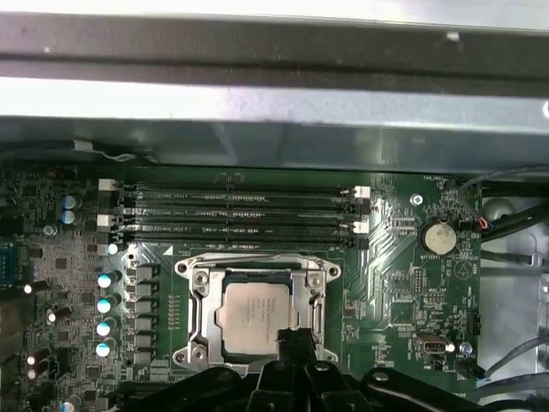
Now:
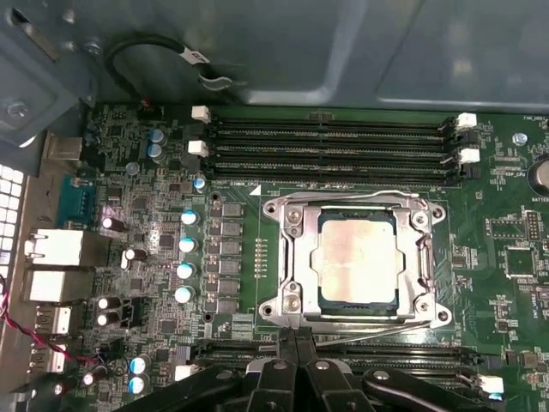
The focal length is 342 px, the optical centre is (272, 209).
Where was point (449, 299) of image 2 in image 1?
[338, 346]
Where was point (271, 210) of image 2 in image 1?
[182, 270]
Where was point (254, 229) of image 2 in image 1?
[167, 286]
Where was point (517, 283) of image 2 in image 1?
[397, 331]
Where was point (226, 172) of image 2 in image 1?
[139, 235]
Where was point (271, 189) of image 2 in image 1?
[182, 249]
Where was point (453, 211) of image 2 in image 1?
[349, 268]
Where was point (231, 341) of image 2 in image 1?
[149, 383]
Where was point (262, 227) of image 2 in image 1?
[175, 284]
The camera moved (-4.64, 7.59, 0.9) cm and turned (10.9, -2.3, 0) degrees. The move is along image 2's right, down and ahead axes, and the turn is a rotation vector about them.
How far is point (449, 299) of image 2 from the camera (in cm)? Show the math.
Same point in image 1: (338, 346)
Lens distortion: small
Without the rotation = (338, 346) rotated by (-10.9, 2.3, 0) degrees = (360, 431)
Disparity in y = 431 − 299 = 132 px
Pixels from centre = 431 − 209 = 222 px
Depth = (focal length × move down − pixels from centre × move ahead) ÷ disparity = (342 × 7.59 − 222 × 0.9) ÷ 132 = (2595.78 − 199.8) ÷ 132 = 2395.98 ÷ 132 = 18.2 cm
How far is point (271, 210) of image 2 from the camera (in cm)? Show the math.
Same point in image 1: (182, 270)
Lens distortion: small
Without the rotation = (182, 270) rotated by (-10.9, 2.3, 0) degrees = (192, 339)
Disparity in y = 339 − 210 = 129 px
Pixels from centre = 339 − 209 = 130 px
Depth = (focal length × move down − pixels from centre × move ahead) ÷ disparity = (342 × 7.59 − 130 × 0.9) ÷ 129 = (2595.78 − 117) ÷ 129 = 2478.78 ÷ 129 = 19.2 cm
